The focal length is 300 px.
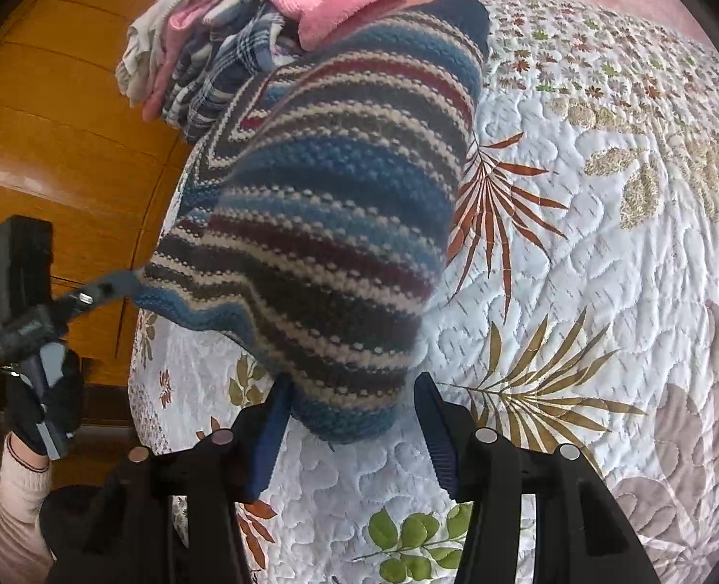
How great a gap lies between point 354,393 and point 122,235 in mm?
1691

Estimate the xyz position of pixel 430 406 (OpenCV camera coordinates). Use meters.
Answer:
(0.026, 0.041, 0.098)

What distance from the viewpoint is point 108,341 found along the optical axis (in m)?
1.183

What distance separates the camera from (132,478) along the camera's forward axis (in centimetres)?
4.8

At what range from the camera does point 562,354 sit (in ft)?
0.353

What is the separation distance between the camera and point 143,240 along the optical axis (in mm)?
1294

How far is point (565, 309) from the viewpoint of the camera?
0.111 m

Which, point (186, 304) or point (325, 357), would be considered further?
point (186, 304)

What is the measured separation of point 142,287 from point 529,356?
235 millimetres

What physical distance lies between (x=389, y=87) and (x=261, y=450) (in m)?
0.144

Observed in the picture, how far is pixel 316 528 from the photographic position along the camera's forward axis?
0.159m

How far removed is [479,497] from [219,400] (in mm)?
264

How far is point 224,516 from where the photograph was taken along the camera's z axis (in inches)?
1.80

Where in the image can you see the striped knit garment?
(323, 225)

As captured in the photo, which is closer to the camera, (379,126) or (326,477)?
(379,126)

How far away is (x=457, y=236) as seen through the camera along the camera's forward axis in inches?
5.97

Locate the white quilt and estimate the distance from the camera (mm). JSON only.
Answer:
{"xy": [594, 264], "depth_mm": 104}

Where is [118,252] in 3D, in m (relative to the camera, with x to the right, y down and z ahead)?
(-1.279, -0.223, 1.175)

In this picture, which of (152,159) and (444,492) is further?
(152,159)
